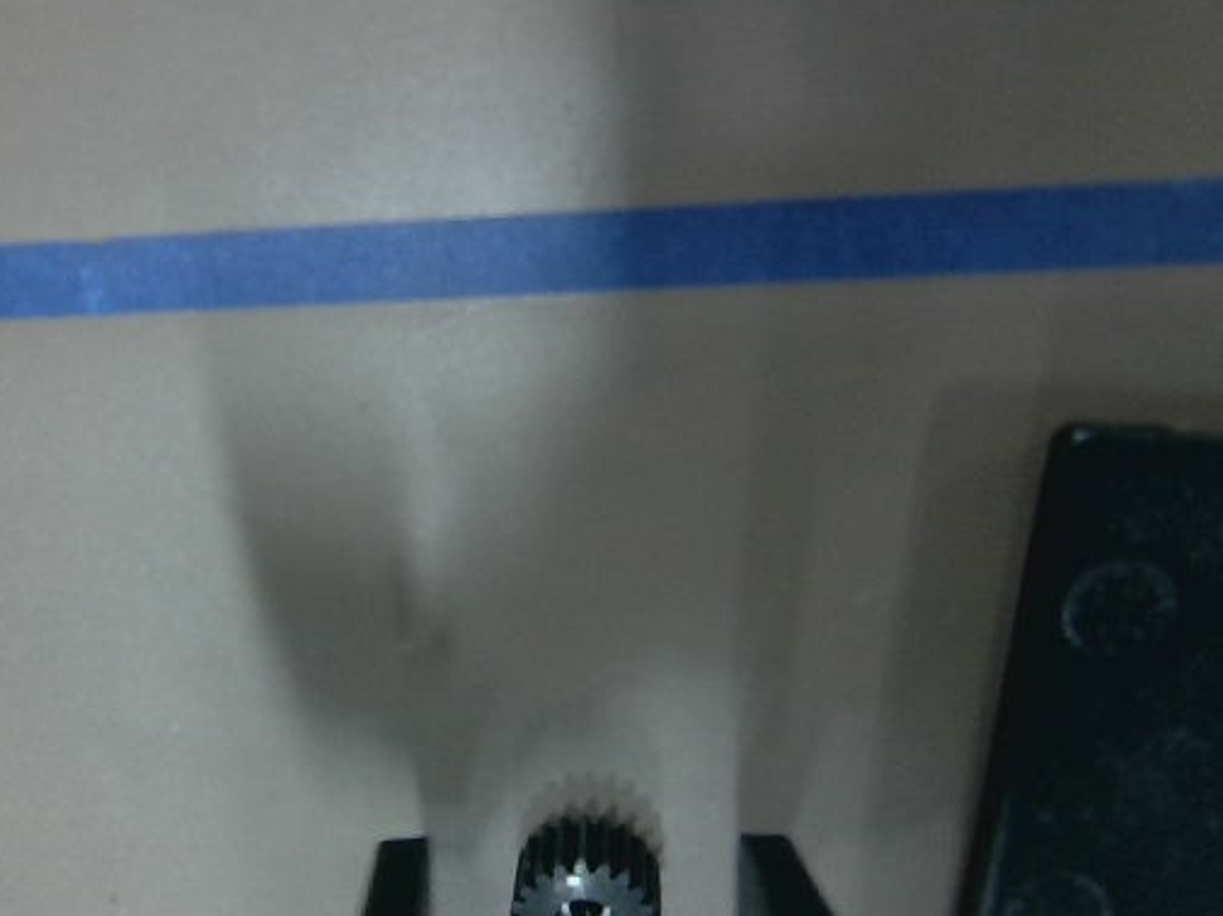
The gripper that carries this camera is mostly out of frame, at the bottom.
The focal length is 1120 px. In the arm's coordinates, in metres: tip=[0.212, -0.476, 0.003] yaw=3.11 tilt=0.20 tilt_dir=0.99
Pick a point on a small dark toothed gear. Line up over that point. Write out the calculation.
Small dark toothed gear: pixel (589, 876)
Going straight down, the gripper lands at: (582, 899)
Offset right in the image ≈ 0.001 m
Offset up in the image ≈ 0.004 m
Image right, in the arm's axes = (cos(yaw), sin(yaw)) = (cos(3.11), sin(3.11)) = (-1.000, 0.032)
Image up, in the arm's axes = (-sin(yaw), cos(yaw)) = (-0.032, -1.000)
Move = offset right × image right + offset up × image up = 0.001 × (-1.000, 0.032) + 0.004 × (-0.032, -1.000) = (-0.001, -0.004) m
New position = tip + move = (0.212, -0.476) + (-0.001, -0.004) = (0.211, -0.480) m
Distance to move = √((-0.001)² + (-0.004)²) = 0.004 m
Lined up before the move (within 0.02 m)? 0.004 < 0.02, so yes
